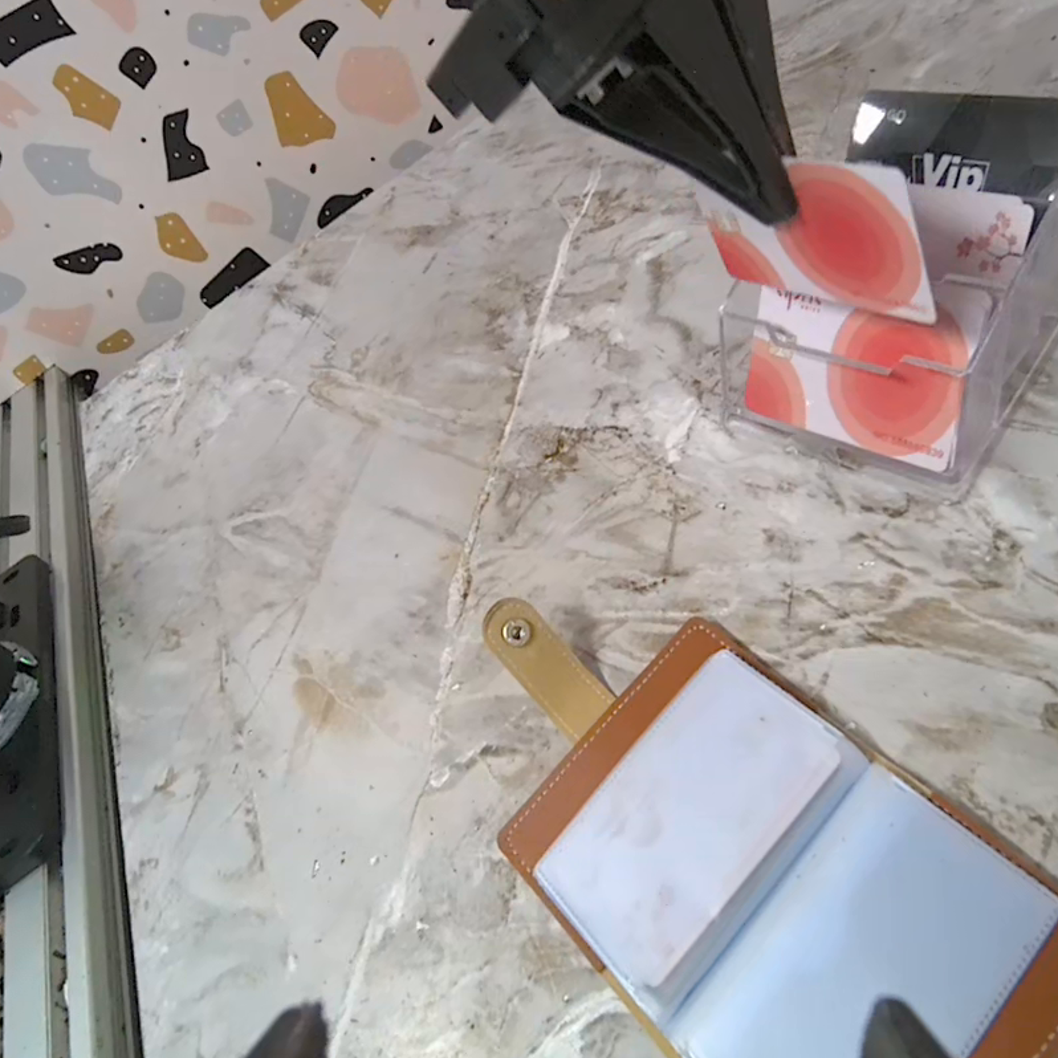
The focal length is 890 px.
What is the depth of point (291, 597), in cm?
42.5
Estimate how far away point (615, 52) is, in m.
0.228
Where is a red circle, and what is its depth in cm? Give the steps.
Pixel: (854, 243)
Edge pixels: (788, 221), (919, 254)
Size in pixels = sqrt((919 - 788)^2 + (254 - 221)^2) = 135 px
Physical size: about 4.2 cm
Distance from the camera = focal length * physical size / size in pixels = 890 * 4.2 / 135 = 27.7 cm
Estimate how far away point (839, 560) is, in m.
0.322
